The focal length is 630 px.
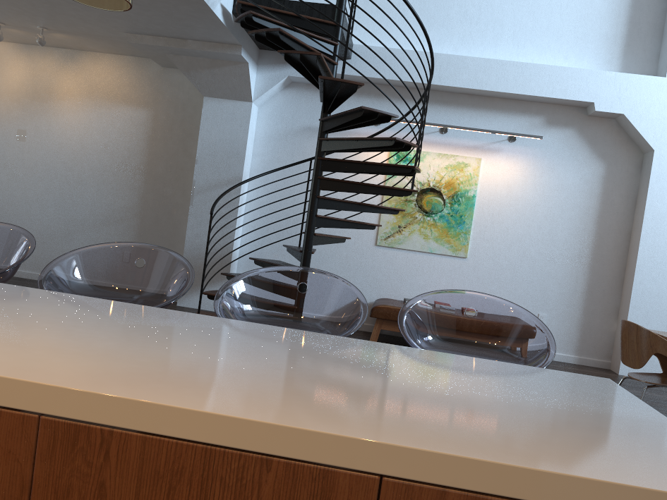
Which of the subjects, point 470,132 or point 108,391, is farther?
point 470,132

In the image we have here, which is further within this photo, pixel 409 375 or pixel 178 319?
pixel 178 319

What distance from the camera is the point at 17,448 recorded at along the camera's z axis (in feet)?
3.35

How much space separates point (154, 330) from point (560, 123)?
22.3 ft

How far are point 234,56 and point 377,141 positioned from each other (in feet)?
7.28

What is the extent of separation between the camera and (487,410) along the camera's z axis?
1230 millimetres

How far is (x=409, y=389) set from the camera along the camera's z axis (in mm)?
1315

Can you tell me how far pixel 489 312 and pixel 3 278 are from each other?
1.78 metres

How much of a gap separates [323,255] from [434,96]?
234 centimetres

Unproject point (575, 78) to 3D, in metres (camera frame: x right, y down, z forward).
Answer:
(2.72, -1.92, 7.04)

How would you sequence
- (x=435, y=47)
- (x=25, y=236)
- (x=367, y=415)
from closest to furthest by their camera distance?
(x=367, y=415), (x=25, y=236), (x=435, y=47)

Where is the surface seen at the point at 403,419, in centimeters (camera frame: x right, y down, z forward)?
(12, 30, 109)

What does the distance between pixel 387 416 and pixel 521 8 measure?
734 cm

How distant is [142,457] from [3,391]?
0.83 feet

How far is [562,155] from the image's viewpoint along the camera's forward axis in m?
7.36

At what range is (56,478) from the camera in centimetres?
102

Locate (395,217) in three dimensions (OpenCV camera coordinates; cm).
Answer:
(75, -39, 757)

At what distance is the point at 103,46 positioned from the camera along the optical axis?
760 centimetres

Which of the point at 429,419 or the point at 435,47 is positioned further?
the point at 435,47

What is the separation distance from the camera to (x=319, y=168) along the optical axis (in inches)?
242

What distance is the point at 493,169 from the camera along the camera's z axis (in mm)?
7447

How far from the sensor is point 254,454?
3.21ft

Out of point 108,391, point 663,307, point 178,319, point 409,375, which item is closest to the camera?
point 108,391
